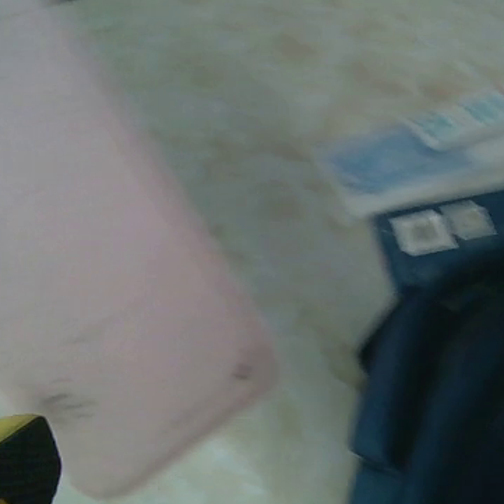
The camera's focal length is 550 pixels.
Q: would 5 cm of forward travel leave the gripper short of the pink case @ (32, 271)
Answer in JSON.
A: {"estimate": true}
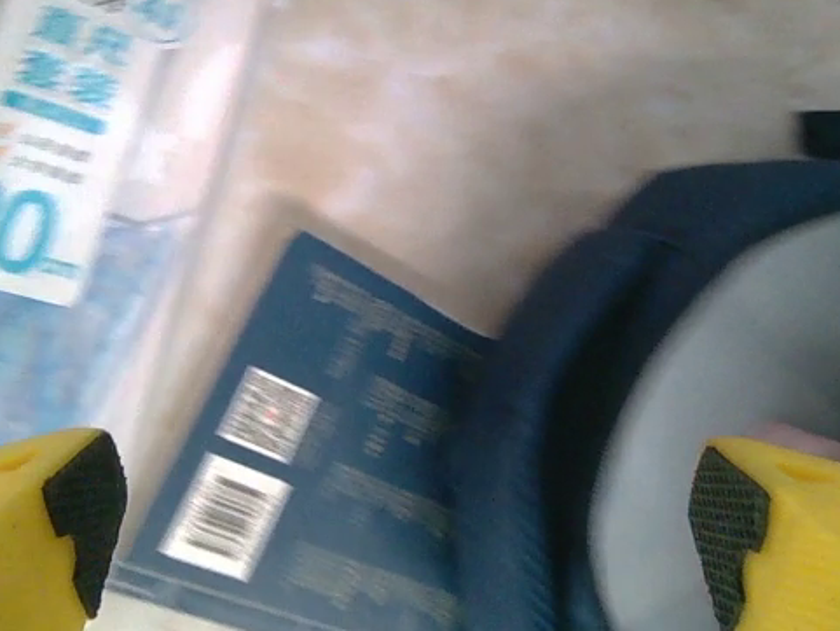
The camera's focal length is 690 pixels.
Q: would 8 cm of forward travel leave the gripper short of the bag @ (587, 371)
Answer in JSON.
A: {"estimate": true}
